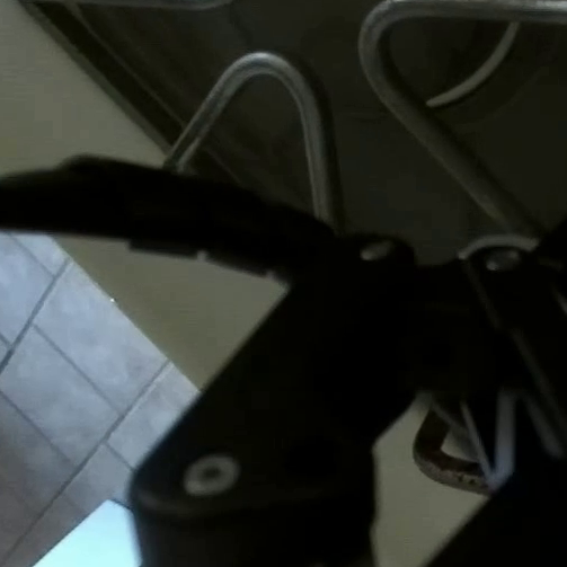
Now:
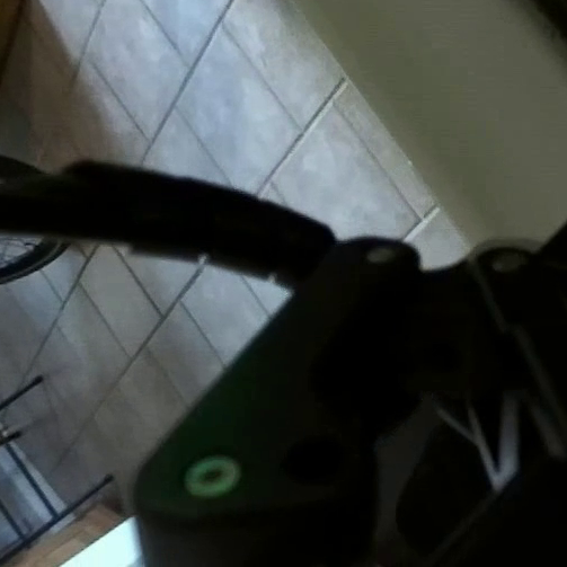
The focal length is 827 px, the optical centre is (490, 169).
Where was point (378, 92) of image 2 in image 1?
[115, 290]
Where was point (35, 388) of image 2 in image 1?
out of view
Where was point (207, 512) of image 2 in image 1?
on the gripper
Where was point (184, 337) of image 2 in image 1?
[3, 423]
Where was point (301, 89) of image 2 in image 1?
hidden
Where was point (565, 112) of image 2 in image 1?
[273, 301]
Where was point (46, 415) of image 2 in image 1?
out of view
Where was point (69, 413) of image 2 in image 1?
out of view
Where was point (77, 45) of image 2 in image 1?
out of view
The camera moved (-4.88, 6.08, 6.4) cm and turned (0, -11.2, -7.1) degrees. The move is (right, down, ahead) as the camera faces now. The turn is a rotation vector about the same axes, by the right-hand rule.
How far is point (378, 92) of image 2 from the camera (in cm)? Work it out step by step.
In image 1: (115, 290)
Lens distortion: small
Without the rotation = (115, 290) rotated by (0, 11.2, 7.1) degrees = (285, 247)
Disparity in y = 247 − 92 = 155 px
Pixels from centre = 247 − 169 = 78 px
Depth = (focal length × move down − pixels from centre × move ahead) ÷ disparity = (827 × 6.08 − 78 × 6.4) ÷ 155 = (5028.16 − 499.2) ÷ 155 = 4528.96 ÷ 155 = 29.2 cm
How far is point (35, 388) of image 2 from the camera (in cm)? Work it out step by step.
In image 1: out of view, so can't triangulate
Depth ≈ 353.0 cm
